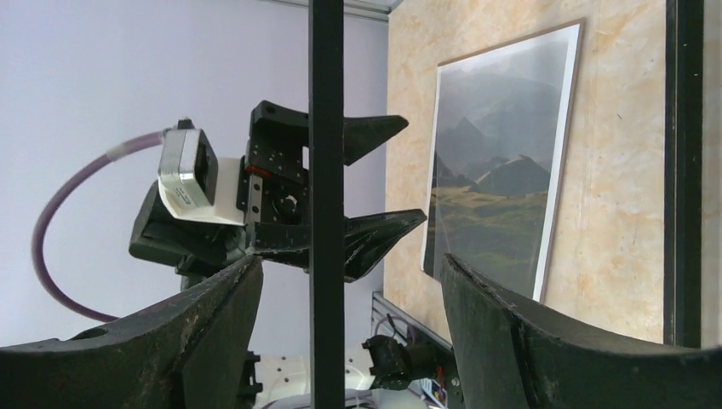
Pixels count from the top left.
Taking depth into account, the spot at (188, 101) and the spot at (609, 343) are 35.0 inches apart.
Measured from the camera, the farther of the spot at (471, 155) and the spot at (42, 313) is the spot at (42, 313).
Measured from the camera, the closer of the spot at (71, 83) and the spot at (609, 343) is the spot at (609, 343).
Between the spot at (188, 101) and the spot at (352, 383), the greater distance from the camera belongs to the spot at (188, 101).
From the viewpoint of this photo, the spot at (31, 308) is 28.8 inches away.
